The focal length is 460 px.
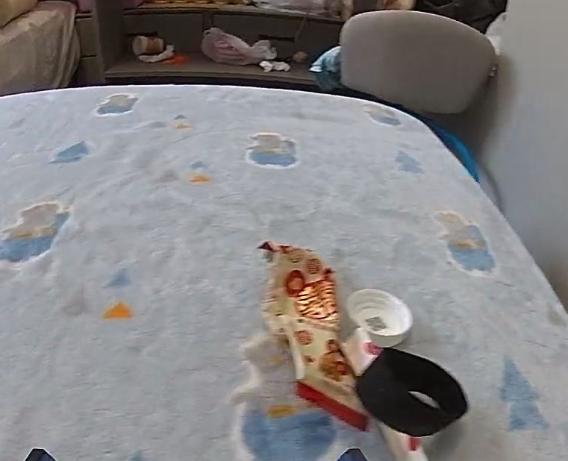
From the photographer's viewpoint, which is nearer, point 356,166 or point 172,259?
point 172,259

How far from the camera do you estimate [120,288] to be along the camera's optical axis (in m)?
0.263

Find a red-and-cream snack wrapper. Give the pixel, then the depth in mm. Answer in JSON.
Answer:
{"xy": [306, 309], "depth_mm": 252}

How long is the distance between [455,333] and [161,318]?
181 mm

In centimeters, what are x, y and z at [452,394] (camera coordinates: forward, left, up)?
(21.0, -8.8, -7.6)

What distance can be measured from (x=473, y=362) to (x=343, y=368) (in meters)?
0.091

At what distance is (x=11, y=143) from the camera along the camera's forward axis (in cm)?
43.9

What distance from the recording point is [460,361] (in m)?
0.254

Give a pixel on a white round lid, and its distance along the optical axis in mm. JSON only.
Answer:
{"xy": [378, 316], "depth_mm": 272}

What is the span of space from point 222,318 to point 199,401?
0.059 metres

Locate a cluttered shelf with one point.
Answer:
[231,29]

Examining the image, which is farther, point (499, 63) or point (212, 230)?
point (499, 63)

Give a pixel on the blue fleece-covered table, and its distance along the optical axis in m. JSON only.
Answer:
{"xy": [45, 365], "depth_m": 0.207}

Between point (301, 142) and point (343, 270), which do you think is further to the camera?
point (301, 142)

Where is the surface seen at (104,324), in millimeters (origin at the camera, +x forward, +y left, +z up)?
(238, 99, -50)

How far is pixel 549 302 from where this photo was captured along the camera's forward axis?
323 millimetres

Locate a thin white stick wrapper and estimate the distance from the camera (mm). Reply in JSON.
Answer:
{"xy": [407, 450], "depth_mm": 185}

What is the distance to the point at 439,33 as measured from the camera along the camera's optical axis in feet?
2.780

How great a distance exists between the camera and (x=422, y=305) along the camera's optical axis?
0.290m

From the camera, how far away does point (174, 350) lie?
22.9 cm

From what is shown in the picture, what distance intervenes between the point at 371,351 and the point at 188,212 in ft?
0.584

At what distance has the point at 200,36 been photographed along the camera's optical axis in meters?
1.463
